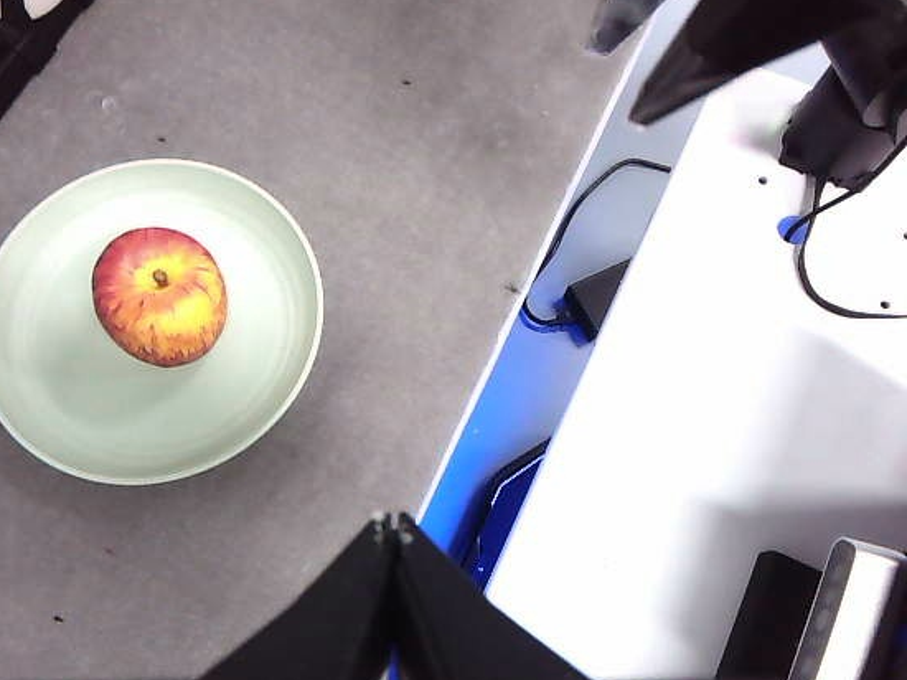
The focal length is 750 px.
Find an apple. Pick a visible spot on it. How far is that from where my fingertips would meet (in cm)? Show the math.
Where the fingertips would meet: at (391, 538), depth ≈ 13.3 cm
Apple: at (160, 302), depth ≈ 40.4 cm
Forward = object depth - fingertip depth = 40.4 - 13.3 = 27.1 cm
Right of the fingertips ≈ -12.4 cm
Down from the fingertips ≈ -7.2 cm
Distance = √(forward² + right² + down²) = √(27.1² + (-12.4)² + (-7.2)²) = 30.7 cm
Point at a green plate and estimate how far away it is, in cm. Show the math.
Pixel: (109, 418)
Edge pixels: (148, 160), (148, 482)
Span in pixels = 482 - 160 = 322 px
Physical span ≈ 19.6 cm
Depth = focal length · physical span / span in pixels = 750 · 19.6 / 322 = 45.7 cm
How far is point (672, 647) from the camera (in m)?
0.406
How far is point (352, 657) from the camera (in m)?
0.086
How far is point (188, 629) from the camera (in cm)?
40.8
